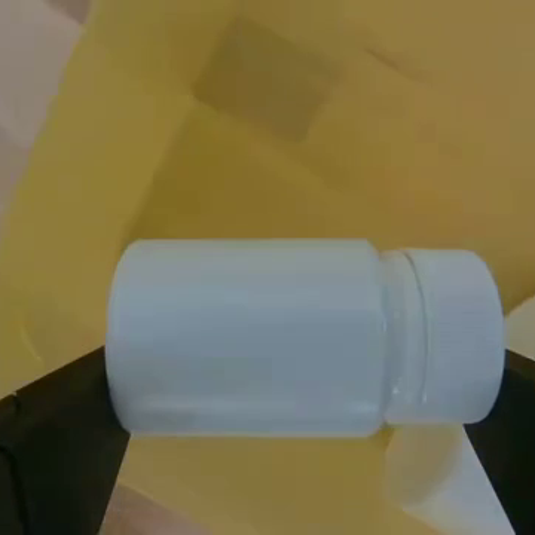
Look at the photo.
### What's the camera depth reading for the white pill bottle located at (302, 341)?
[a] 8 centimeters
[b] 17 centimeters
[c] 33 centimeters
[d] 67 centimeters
a

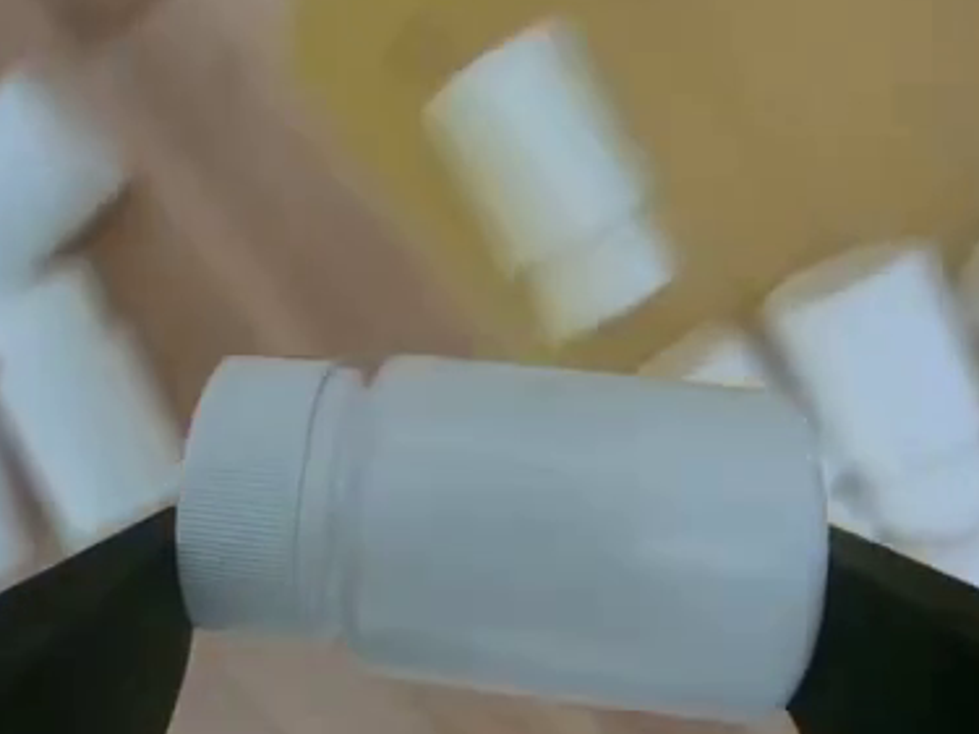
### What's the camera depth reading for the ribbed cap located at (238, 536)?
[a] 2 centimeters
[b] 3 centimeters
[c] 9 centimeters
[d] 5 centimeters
c

